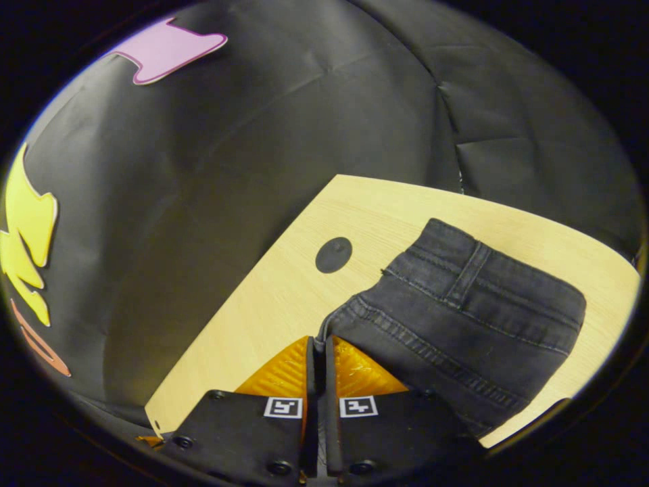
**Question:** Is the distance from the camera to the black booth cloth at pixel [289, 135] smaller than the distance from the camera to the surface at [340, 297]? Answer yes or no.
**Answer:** No

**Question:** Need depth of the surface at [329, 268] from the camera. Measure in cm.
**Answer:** That's 27.4 cm.

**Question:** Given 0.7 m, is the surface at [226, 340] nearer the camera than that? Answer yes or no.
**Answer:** Yes

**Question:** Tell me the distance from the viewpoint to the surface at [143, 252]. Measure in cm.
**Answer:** The surface at [143, 252] sits about 23.3 cm away.

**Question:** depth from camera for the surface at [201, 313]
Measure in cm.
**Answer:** Somewhere near 34.9 cm.

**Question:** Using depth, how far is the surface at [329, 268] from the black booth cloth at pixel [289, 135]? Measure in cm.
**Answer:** They're about 25.5 cm apart.

